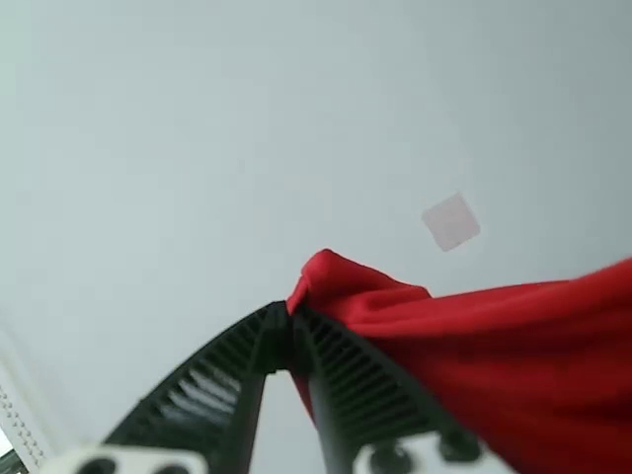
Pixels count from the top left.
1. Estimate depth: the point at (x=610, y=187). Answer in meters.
0.573 meters.
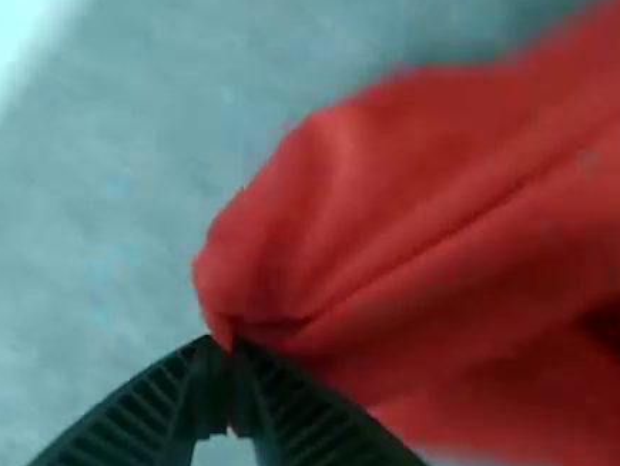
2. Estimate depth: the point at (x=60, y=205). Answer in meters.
0.284 meters.
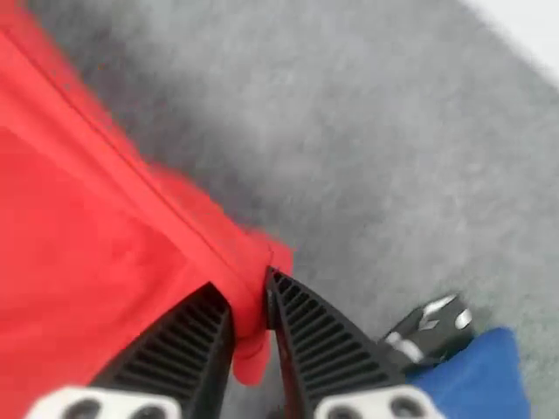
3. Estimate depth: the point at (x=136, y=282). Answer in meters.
0.180 meters.
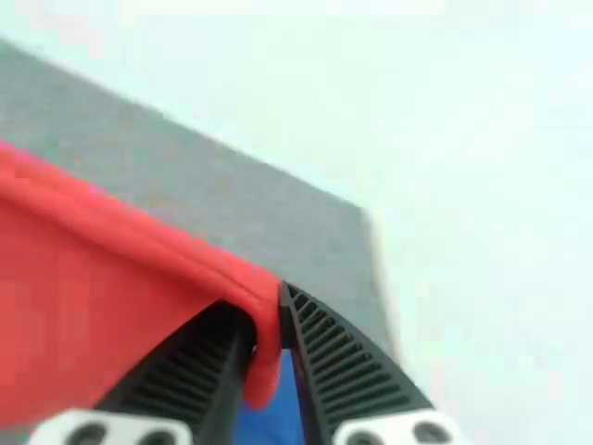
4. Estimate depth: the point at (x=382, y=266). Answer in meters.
0.691 meters.
